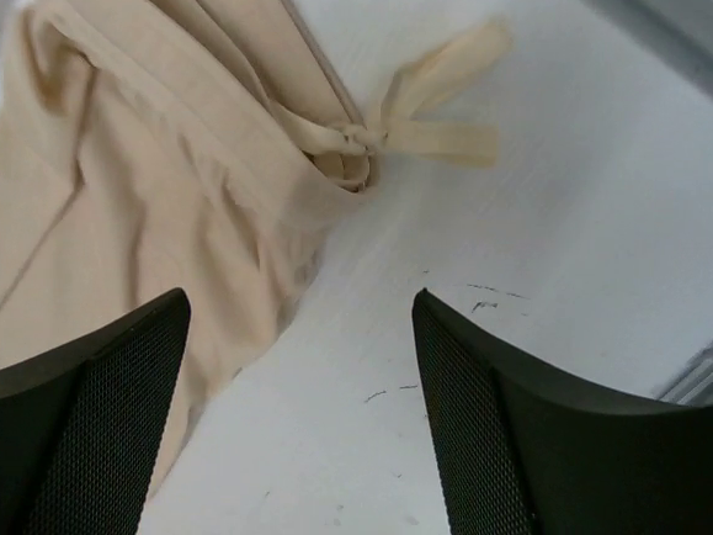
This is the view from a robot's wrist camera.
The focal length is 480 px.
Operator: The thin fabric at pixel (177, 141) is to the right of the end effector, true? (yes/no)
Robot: no
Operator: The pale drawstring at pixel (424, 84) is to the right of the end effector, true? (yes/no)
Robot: yes
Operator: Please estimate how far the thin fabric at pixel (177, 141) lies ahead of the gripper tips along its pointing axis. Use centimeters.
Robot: 10.9 cm forward.
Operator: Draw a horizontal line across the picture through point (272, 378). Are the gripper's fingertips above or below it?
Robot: The gripper's fingertips appear above point (272, 378) in the picture.
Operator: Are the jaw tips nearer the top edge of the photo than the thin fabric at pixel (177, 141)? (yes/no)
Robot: No.
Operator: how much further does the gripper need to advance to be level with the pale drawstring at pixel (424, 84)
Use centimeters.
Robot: 12.2 cm ahead.
